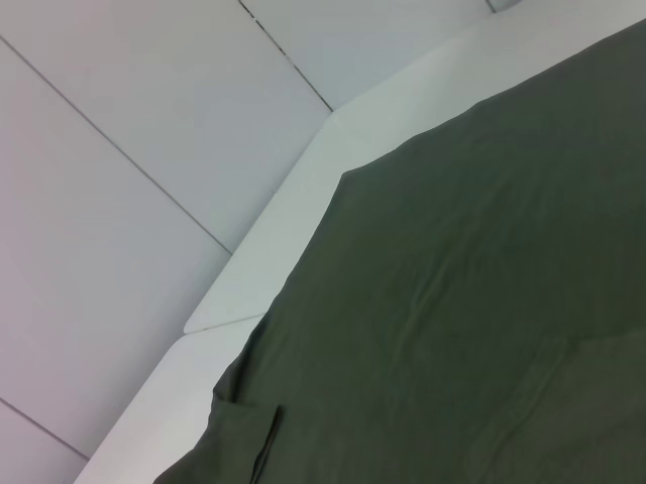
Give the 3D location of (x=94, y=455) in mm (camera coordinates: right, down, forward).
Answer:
(-311, 280, 819)

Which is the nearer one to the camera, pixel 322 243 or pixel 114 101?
pixel 322 243

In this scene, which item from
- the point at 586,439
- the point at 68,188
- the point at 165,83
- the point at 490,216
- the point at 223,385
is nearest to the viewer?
the point at 586,439

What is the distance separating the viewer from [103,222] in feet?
3.111

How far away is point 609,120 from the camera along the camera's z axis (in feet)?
1.766

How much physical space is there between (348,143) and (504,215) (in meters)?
0.533

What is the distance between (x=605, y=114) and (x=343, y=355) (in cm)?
31.8

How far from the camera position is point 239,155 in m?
1.126

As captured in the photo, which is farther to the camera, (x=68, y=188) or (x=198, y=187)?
(x=198, y=187)

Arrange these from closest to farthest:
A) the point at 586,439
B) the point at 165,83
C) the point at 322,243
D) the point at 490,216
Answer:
the point at 586,439
the point at 490,216
the point at 322,243
the point at 165,83

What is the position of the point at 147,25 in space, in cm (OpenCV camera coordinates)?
(-30.4, -36.9, 103.9)

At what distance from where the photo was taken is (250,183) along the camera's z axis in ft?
3.716

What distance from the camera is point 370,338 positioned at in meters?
0.548

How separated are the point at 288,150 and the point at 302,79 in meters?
0.155

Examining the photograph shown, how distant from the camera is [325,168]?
1.035 m

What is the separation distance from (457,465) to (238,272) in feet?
2.070

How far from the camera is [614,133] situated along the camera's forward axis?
0.519 meters

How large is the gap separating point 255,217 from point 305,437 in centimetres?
66.2

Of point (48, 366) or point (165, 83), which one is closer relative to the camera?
point (48, 366)

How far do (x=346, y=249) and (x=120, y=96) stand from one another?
509mm

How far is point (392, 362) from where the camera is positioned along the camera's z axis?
49.9 cm

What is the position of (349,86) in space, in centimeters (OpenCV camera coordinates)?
(4.2, -31.4, 121.4)

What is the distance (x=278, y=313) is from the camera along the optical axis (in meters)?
0.731
